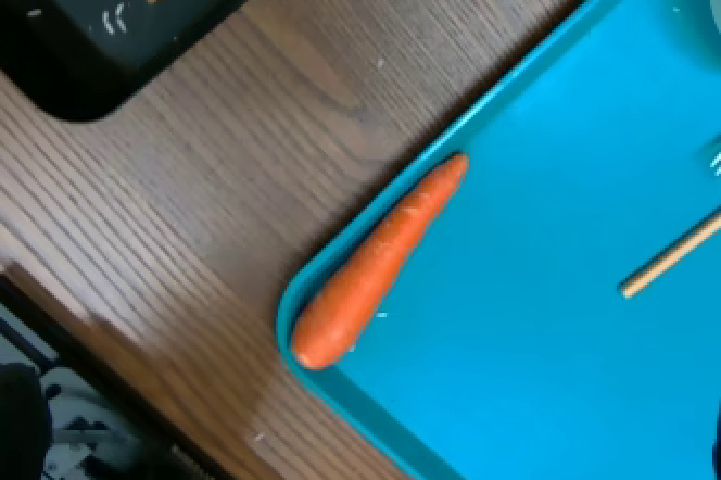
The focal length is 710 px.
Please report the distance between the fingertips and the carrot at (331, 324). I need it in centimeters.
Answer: About 27.1 centimeters.
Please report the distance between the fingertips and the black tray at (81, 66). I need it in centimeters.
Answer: About 29.8 centimeters.
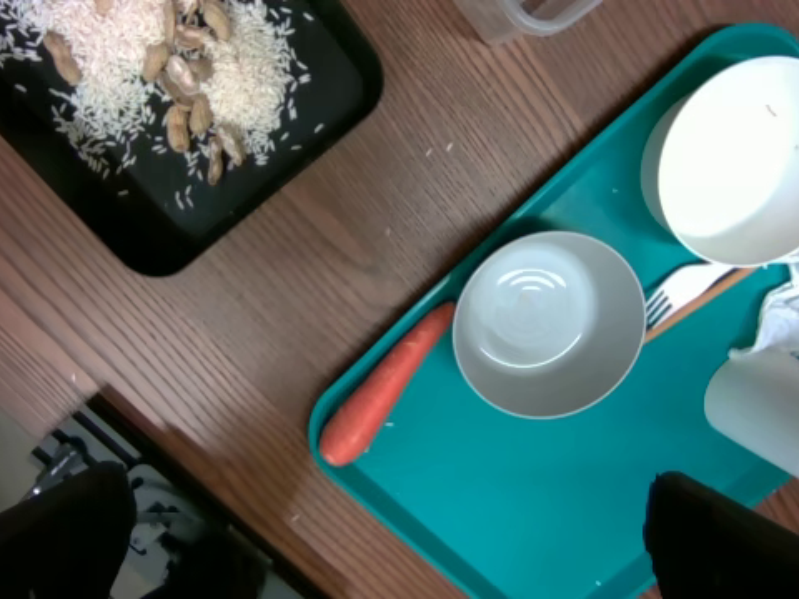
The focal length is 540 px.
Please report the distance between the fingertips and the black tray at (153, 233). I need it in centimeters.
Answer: About 30.1 centimeters.
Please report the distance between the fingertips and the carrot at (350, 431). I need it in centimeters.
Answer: About 27.1 centimeters.
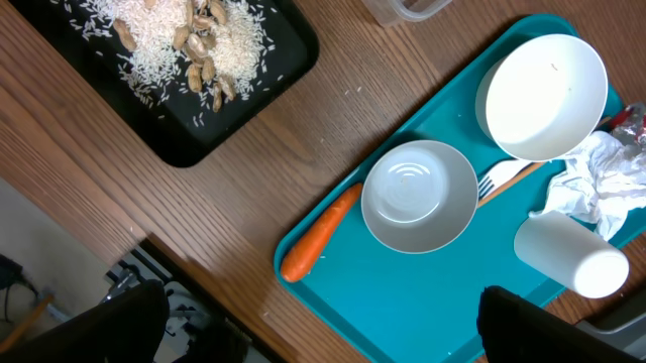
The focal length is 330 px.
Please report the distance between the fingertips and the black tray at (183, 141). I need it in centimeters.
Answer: About 29.9 centimeters.
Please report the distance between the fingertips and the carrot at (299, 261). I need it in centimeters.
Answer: About 27.1 centimeters.
